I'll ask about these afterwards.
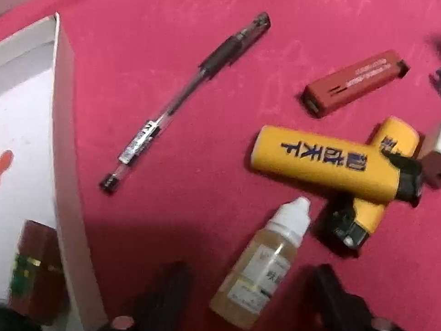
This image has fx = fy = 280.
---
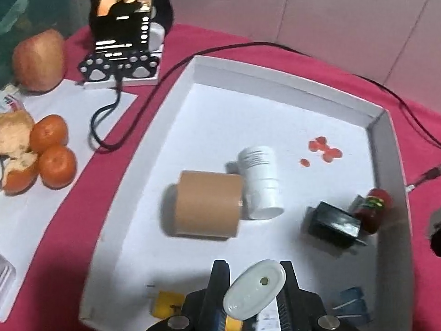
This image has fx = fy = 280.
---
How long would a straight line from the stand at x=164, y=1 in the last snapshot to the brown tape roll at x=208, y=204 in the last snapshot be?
29.9 cm

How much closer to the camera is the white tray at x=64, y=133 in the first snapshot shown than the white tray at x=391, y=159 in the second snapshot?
17.9 cm

